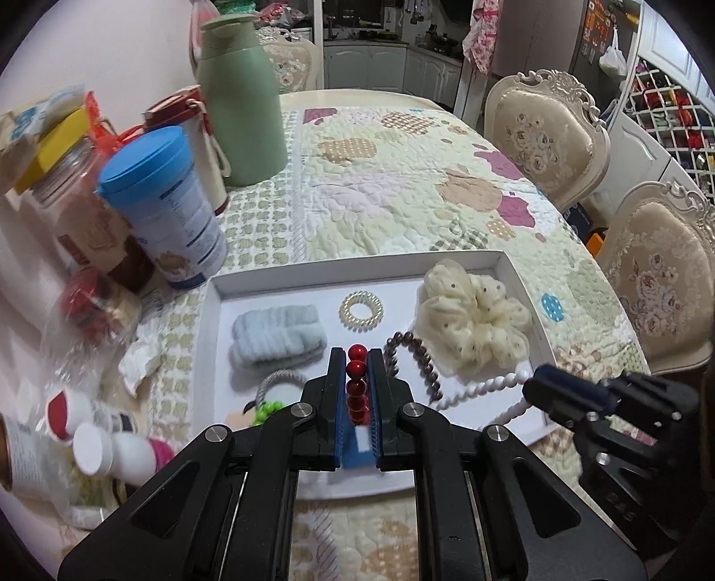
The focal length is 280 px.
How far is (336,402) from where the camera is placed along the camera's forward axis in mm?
85

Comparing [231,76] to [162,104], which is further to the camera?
[231,76]

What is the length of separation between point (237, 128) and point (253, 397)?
35.4cm

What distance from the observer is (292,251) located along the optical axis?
0.324 m

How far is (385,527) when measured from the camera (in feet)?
0.556

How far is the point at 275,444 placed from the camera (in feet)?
0.213

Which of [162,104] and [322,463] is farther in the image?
[162,104]

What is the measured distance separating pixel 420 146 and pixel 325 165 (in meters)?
0.200

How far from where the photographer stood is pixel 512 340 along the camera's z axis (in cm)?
23.0

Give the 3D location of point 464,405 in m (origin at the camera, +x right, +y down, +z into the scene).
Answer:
(0.104, 0.105, 0.227)

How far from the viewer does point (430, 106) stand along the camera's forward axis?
63.9 cm

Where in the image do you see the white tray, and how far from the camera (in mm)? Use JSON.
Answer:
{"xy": [357, 270], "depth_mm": 289}

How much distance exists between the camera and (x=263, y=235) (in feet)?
1.106

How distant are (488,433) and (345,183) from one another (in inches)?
15.67

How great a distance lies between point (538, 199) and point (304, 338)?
18.79 inches

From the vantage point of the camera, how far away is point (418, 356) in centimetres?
25.0

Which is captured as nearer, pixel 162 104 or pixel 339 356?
pixel 339 356

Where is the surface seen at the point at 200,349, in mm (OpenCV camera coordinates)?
(-143, 53, 226)
